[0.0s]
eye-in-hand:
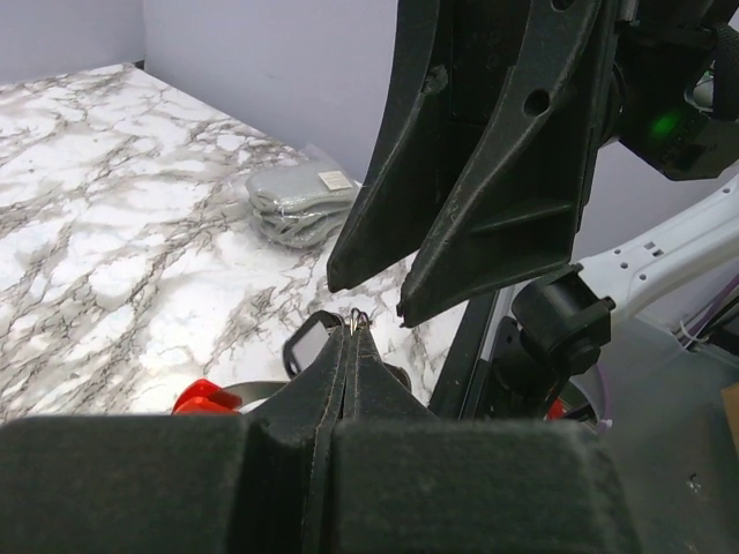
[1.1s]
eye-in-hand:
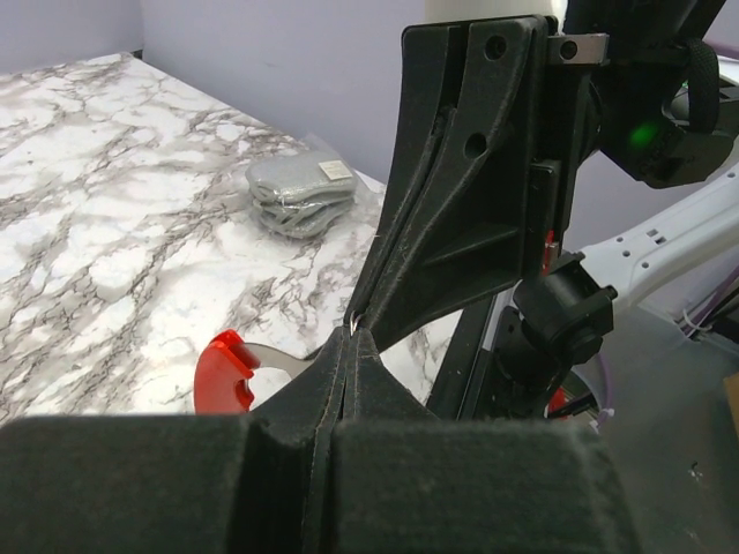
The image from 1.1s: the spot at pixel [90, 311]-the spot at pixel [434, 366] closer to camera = the spot at pixel [90, 311]
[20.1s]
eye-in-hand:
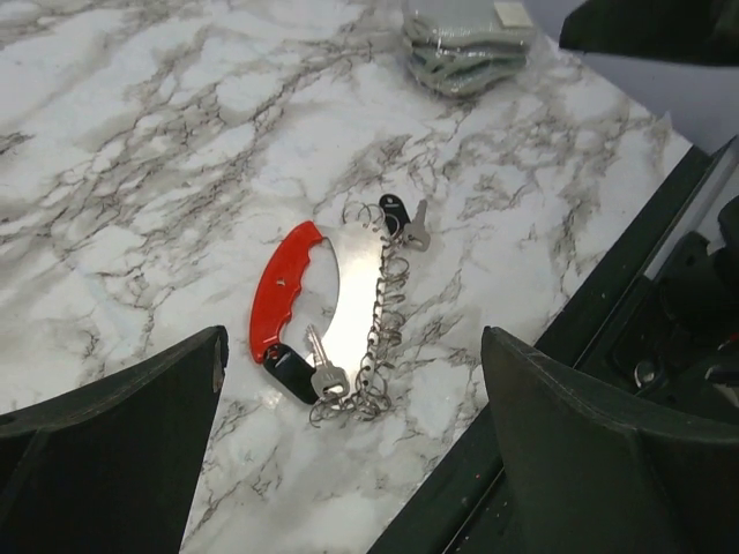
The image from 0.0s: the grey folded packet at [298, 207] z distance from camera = 0.545 meters
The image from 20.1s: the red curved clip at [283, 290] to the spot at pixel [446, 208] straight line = 0.165 meters
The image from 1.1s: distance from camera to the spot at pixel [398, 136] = 0.177 meters
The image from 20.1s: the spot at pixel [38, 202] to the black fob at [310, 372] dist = 0.226 meters
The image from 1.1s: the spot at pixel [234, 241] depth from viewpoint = 0.528 meters
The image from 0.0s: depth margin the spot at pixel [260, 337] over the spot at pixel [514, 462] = 0.420 meters
